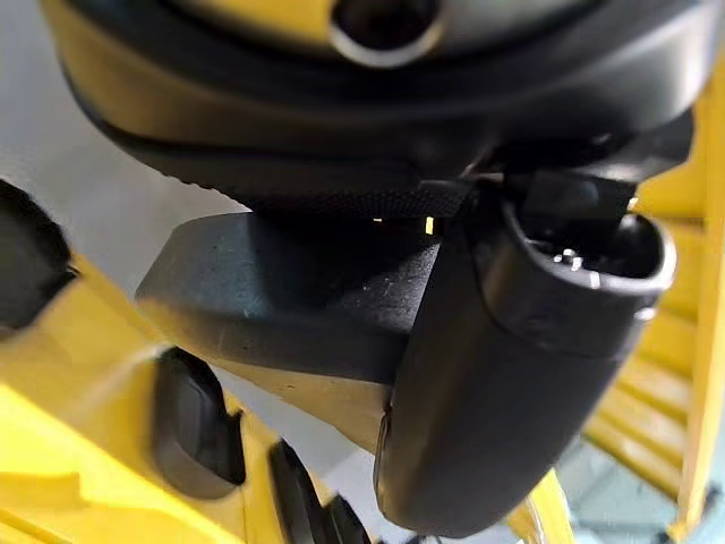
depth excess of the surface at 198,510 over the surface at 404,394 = 32.9 centimetres
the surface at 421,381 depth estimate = 6.7 centimetres
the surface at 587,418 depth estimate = 6.1 centimetres
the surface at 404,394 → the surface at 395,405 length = 0.5 centimetres
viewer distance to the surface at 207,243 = 9.6 centimetres
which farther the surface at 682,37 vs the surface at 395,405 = The surface at 395,405
